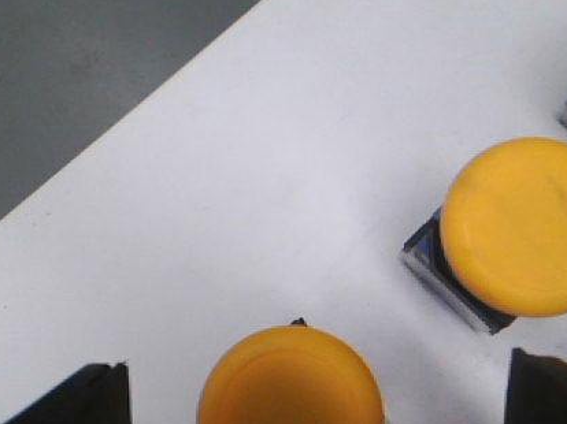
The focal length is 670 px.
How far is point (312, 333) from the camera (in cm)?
13.9
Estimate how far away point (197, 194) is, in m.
0.220
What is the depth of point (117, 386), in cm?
10.7
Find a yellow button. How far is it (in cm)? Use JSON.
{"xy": [532, 218], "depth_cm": 14.0}
